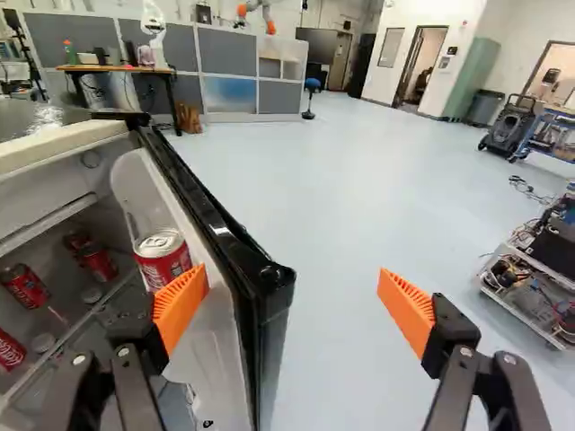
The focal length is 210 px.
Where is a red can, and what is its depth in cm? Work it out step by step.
Position in the image: (94, 256)
Endpoints: (85, 245), (111, 279)
Size in pixels = √((111 − 85)² + (279 − 245)²) = 43 px
Physical size ≈ 10.6 cm
Distance = focal length × physical size ÷ size in pixels = 210 × 10.6 ÷ 43 = 51.8 cm
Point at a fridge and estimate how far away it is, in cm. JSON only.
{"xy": [102, 172], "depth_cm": 45.8}
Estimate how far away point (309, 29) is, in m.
7.355
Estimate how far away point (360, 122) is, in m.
4.700
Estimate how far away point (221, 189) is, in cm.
180.8
